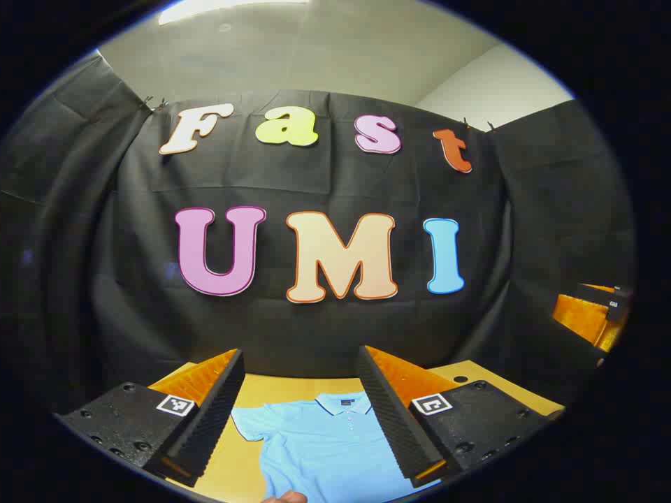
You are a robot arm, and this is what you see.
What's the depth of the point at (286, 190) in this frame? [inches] around 26.9in
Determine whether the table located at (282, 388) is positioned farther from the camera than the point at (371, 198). no
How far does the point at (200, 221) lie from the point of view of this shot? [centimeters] around 60.8cm
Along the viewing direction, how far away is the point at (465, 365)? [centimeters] around 63.0cm
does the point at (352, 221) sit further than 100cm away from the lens no
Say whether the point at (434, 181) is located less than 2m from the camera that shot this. yes
